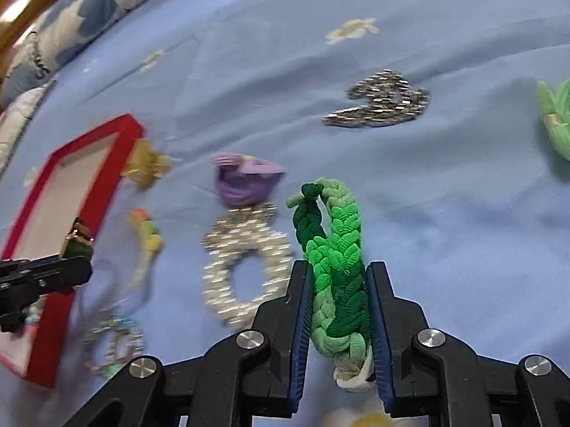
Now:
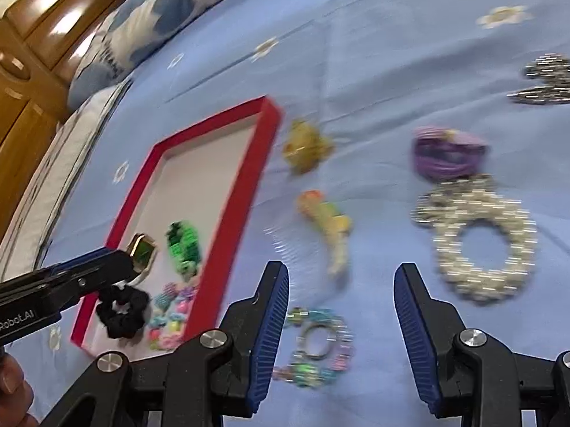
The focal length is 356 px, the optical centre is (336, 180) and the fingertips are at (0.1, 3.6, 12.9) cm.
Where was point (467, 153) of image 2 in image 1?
[258, 180]
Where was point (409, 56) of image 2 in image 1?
[248, 76]
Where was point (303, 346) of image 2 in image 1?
[114, 349]
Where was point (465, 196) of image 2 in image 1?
[240, 225]
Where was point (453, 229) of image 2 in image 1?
[223, 257]
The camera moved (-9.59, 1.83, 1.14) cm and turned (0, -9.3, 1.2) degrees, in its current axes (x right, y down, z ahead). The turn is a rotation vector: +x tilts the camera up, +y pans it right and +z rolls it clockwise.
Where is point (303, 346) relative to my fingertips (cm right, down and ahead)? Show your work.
In image 1: (114, 349)
Lens distortion: too large to triangulate
Depth ~ 19.7 cm
Right of the camera ~ -2.0 cm
Down from the camera ~ 10.0 cm
From the fingertips = (right, down, depth) - fingertips = (-2.0, 10.0, 19.7) - (0.1, 3.6, 12.9) = (-2.1, 6.4, 6.8) cm
Between the fingers? no
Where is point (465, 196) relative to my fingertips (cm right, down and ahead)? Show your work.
In image 1: (240, 225)
Lens distortion: small
Corrected for the turn = (240, 225) rotated by (0, 9.3, -1.2) degrees = (301, 225)
Shift in x = 301 - 465 = -164 px
Pixels from centre = 301 - 336 = -35 px
Depth = (focal length * move right - pixels from centre * move ahead) / shift = (356 * (-9.59) - (-35) * 1.14) / (-164) = (-3414.04 - (-39.9)) / (-164) = -3374.14 / (-164) = 20.6 cm
Right of the camera ~ 7.8 cm
Down from the camera ~ 1.0 cm
From the fingertips = (right, down, depth) - fingertips = (7.8, 1.0, 20.6) - (0.1, 3.6, 12.9) = (7.7, -2.6, 7.7) cm
Between the fingers? no
